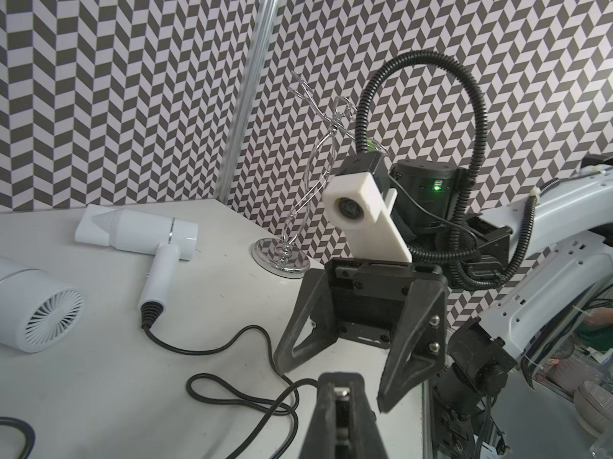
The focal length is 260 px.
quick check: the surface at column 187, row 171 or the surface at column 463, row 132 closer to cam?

the surface at column 463, row 132

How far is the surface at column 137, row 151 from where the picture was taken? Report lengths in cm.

approx. 61.6 cm

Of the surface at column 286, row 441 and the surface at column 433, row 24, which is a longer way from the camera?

the surface at column 433, row 24

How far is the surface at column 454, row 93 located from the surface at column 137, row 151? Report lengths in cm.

approx. 73.8 cm

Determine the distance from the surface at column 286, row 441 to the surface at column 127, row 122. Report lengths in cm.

approx. 62.2 cm

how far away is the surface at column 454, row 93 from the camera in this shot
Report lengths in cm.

approx. 59.9 cm

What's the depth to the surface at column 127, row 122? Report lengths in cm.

approx. 57.4 cm

